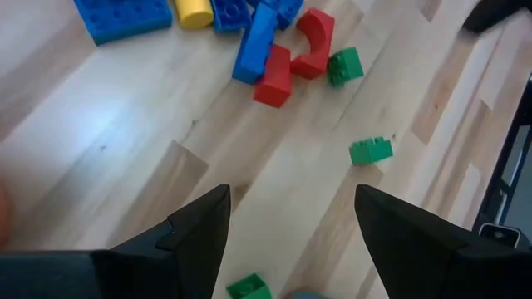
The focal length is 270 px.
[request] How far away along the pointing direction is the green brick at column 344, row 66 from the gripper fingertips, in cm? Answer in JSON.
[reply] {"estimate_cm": 19.5}
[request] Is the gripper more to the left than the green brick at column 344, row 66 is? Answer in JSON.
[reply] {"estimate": true}
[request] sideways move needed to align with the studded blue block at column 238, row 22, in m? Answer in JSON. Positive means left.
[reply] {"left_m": 0.037}
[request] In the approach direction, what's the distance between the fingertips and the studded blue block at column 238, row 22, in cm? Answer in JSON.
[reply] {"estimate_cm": 17.0}
